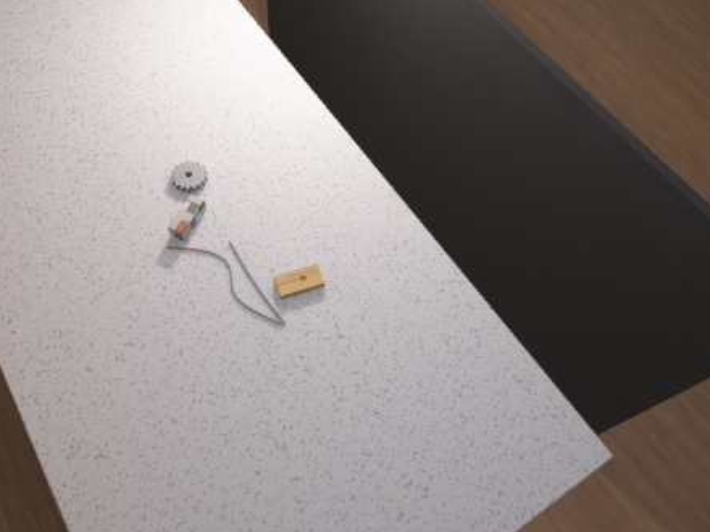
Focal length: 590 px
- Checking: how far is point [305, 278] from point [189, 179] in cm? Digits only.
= 25
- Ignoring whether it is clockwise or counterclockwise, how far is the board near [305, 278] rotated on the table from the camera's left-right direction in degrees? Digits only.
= 21
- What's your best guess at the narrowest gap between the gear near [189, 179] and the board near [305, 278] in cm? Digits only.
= 20
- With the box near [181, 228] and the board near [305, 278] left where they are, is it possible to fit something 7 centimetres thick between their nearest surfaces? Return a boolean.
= true
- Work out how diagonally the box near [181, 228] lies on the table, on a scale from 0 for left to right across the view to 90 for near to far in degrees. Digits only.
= 67
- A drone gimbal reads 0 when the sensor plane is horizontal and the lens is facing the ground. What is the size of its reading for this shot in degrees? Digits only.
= 29
